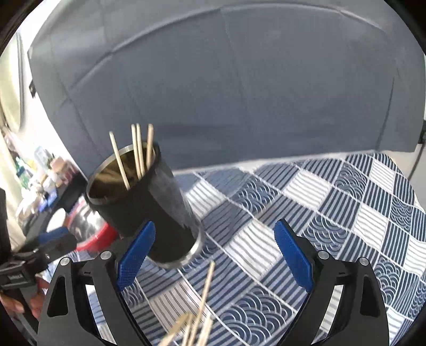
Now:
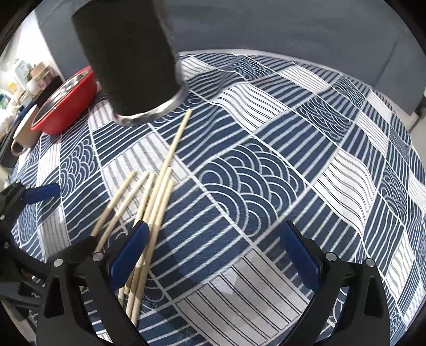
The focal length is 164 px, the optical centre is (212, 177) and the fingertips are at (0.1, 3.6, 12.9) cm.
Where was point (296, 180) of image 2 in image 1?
[286, 311]
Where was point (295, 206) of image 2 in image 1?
[283, 328]
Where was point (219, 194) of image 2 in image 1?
[234, 327]
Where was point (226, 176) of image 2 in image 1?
[238, 316]
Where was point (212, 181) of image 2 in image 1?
[230, 319]
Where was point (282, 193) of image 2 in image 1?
[275, 321]
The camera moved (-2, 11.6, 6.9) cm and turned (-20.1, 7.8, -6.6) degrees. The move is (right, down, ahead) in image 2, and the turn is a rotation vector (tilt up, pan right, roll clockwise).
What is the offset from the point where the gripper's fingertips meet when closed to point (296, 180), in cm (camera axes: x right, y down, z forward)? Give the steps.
Match in image 1: (286, 311)
Lens distortion: too large to triangulate
Depth by eye ≈ 13.1 cm
Right of the camera ≈ 7.4 cm
Down from the camera ≈ 0.3 cm
From the fingertips = (right, down, depth) − fingertips = (7.4, 0.3, 13.1) − (0.1, 3.6, 12.9) = (7.3, -3.3, 0.2) cm
Between the fingers? no
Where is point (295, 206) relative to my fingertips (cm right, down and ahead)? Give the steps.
Match in image 1: (283, 328)
Lens distortion: too large to triangulate
Depth by eye ≈ 12.0 cm
Right of the camera ≈ 6.7 cm
Down from the camera ≈ 2.4 cm
From the fingertips = (right, down, depth) − fingertips = (6.7, 2.4, 12.0) − (0.1, 3.6, 12.9) = (6.6, -1.2, -0.9) cm
Between the fingers? no
